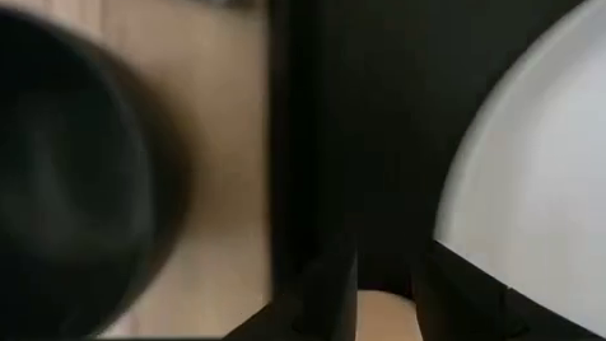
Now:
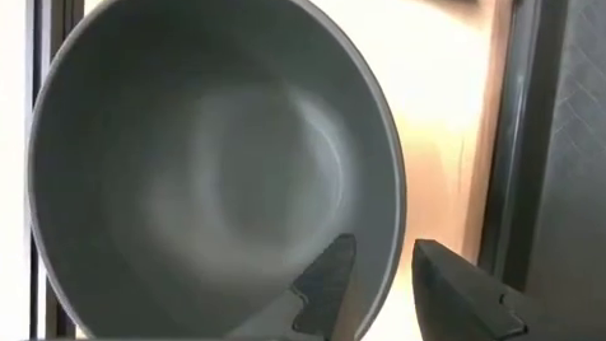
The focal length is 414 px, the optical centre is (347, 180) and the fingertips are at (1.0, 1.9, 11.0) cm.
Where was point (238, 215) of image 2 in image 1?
[79, 203]
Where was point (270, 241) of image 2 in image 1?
[112, 221]
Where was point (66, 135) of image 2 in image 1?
out of view
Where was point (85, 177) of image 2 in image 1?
out of view
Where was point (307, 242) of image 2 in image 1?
[137, 217]
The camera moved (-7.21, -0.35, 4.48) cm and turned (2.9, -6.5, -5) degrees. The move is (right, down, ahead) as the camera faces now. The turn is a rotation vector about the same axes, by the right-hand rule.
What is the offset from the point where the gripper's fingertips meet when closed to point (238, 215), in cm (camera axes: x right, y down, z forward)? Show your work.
Match in image 1: (79, 203)
Lens distortion: small
Without the rotation = (79, 203) rotated by (-2.9, 6.5, 5) degrees = (139, 202)
Parallax in x = 139 - 238 = -99 px
Pixels from centre = 139 - 347 = -208 px
Depth = (focal length · move right - pixels from centre · move ahead) / parallax = (414 · (-7.21) - (-208) · 4.48) / (-99) = (-2984.94 - (-931.84)) / (-99) = -2053.1 / (-99) = 20.7 cm
Right of the camera = (x - centre x) · depth / focal length = (238 - 347) · 20.7 / 414 = -5.4 cm
Down from the camera = (y - centre y) · depth / focal length = (215 - 180) · 20.7 / 414 = 1.8 cm
From the fingertips = (right, down, depth) - fingertips = (-5.4, 1.8, 20.7) - (1.0, 1.9, 11.0) = (-6.4, -0.1, 9.7) cm
Is that point where the fingertips would close? no
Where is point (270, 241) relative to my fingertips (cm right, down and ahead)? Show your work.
Match in image 1: (112, 221)
Lens distortion: small
Without the rotation = (112, 221) rotated by (-2.9, 6.5, 5) degrees = (166, 222)
Parallax in x = 166 - 270 = -104 px
Pixels from centre = 166 - 347 = -181 px
Depth = (focal length · move right - pixels from centre · move ahead) / parallax = (414 · (-7.21) - (-181) · 4.48) / (-104) = (-2984.94 - (-810.88)) / (-104) = -2174.06 / (-104) = 20.9 cm
Right of the camera = (x - centre x) · depth / focal length = (270 - 347) · 20.9 / 414 = -3.9 cm
Down from the camera = (y - centre y) · depth / focal length = (241 - 180) · 20.9 / 414 = 3.1 cm
From the fingertips = (right, down, depth) - fingertips = (-3.9, 3.1, 20.9) - (1.0, 1.9, 11.0) = (-4.9, 1.2, 9.9) cm
Is that point where the fingertips would close? no
